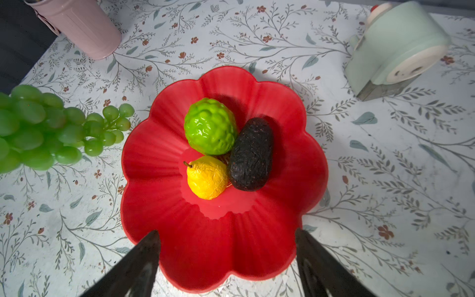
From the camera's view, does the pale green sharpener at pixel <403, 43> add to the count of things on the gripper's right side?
yes

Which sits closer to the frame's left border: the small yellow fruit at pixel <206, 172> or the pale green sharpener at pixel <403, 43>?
the small yellow fruit

